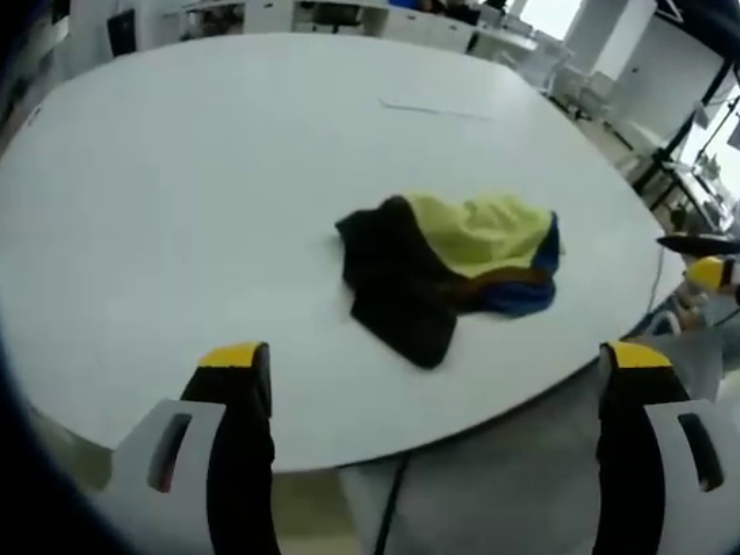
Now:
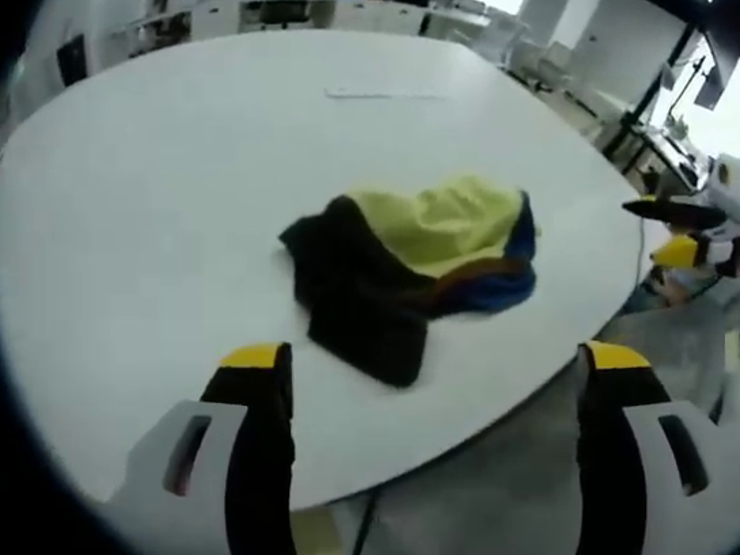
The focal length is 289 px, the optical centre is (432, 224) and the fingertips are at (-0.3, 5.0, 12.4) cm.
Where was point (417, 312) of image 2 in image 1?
[449, 306]
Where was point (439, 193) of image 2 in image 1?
[481, 205]
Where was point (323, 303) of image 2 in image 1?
[367, 287]
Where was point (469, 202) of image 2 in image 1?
[506, 217]
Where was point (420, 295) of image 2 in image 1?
[453, 291]
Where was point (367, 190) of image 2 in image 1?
[420, 194]
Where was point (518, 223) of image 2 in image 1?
[545, 240]
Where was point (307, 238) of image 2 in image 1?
[359, 229]
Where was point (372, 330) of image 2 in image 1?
[409, 316]
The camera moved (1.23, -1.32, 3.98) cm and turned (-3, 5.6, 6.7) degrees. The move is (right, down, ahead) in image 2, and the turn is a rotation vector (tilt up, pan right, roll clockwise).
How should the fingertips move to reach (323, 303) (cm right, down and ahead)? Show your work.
Same point in image 1: (367, 287)
Lens distortion: too large to triangulate
Depth ~ 24.1 cm
Right of the camera ~ -9.8 cm
Down from the camera ~ 7.1 cm
Offset = (right, down, depth) - fingertips = (-9.8, 7.1, 24.1) - (-0.3, 5.0, 12.4) = (-9.5, 2.1, 11.7) cm
Between the fingers? no
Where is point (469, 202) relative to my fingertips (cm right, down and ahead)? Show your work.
Same point in image 1: (506, 217)
Lens distortion: small
Corrected for the turn = (506, 217) rotated by (3, -5.6, -6.7) degrees = (475, 195)
Disparity in y = 195 - 202 = -7 px, too small to triangulate
Depth ~ 31.7 cm
Right of the camera = (x - centre x) * depth / focal length = (469 - 432) * 31.7 / 289 = 4.1 cm
Down from the camera = (y - centre y) * depth / focal length = (202 - 224) * 31.7 / 289 = -2.4 cm
Offset = (right, down, depth) - fingertips = (4.1, -2.4, 31.7) - (-0.3, 5.0, 12.4) = (4.4, -7.4, 19.3) cm
Between the fingers? no
